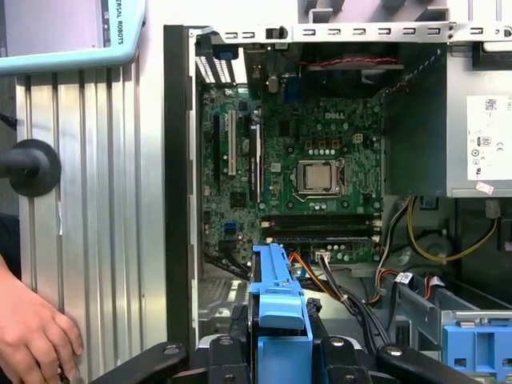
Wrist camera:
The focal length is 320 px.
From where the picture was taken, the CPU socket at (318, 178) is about 427 millimeters away.
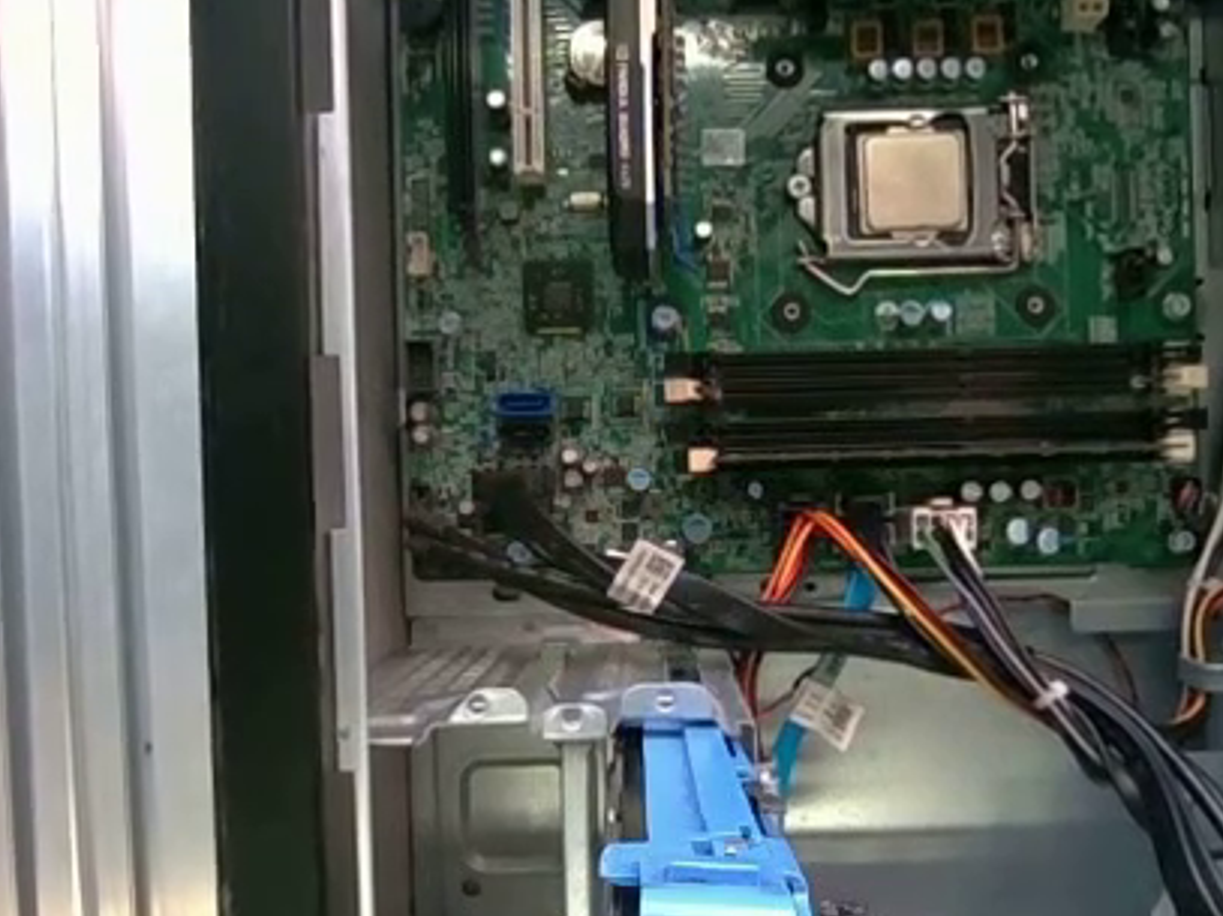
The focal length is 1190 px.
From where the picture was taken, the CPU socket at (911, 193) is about 359 millimeters away.
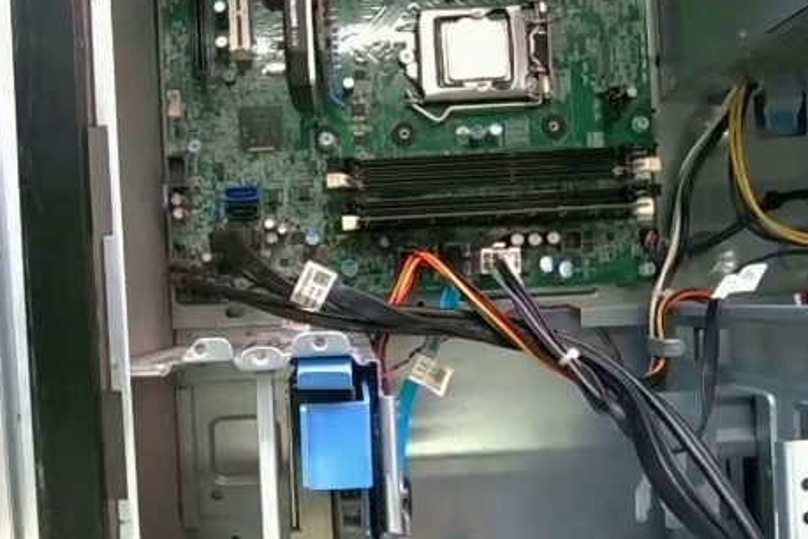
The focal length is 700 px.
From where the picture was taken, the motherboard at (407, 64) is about 347 millimeters away.
